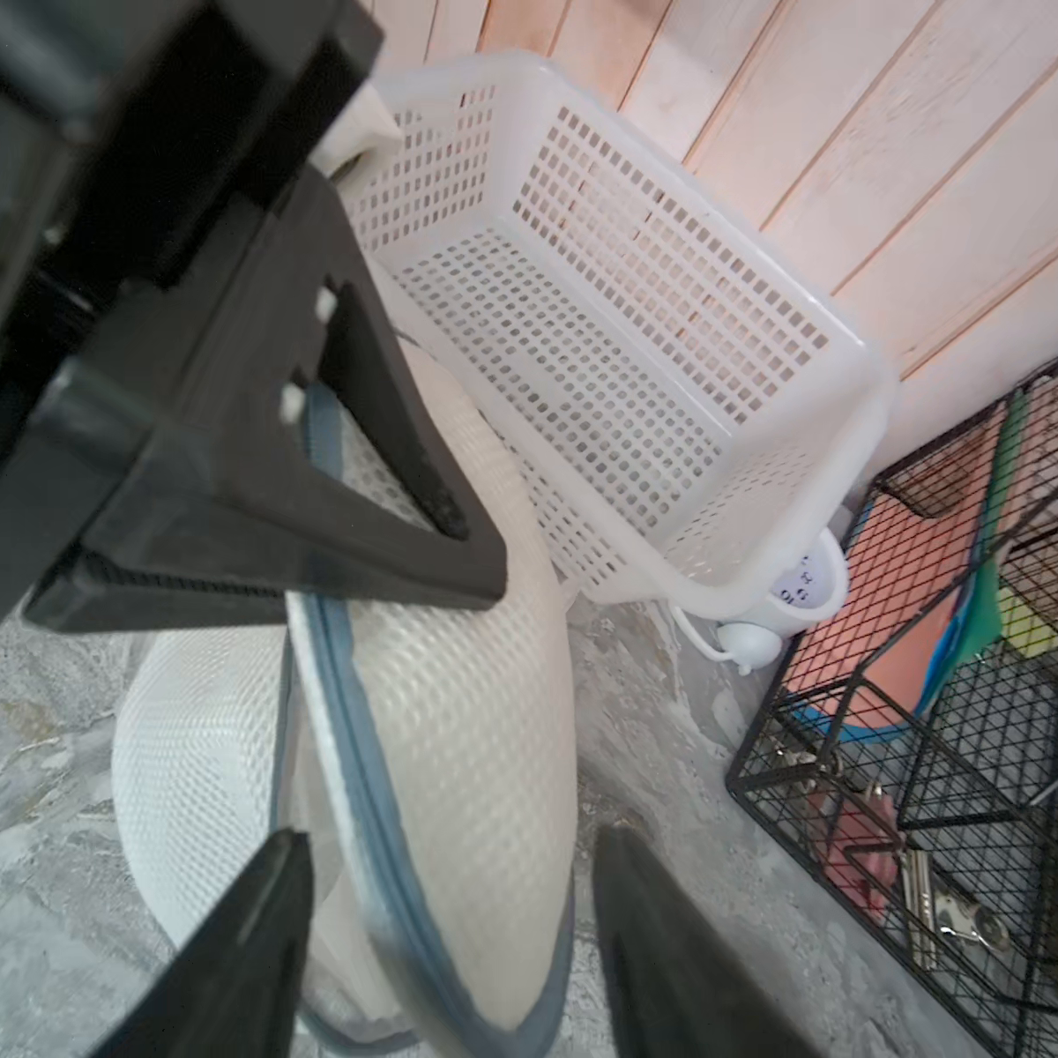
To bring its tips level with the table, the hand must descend 8.1 in.
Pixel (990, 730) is 0.0 in above the table.
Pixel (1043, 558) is 1.6 in above the table.
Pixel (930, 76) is 8.0 in above the table.
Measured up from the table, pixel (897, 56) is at 8.0 in.
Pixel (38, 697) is 0.0 in above the table.
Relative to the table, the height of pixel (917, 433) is 2.0 in.
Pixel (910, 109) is 7.4 in above the table.
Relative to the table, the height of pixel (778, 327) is 3.2 in.
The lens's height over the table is 12.2 in.
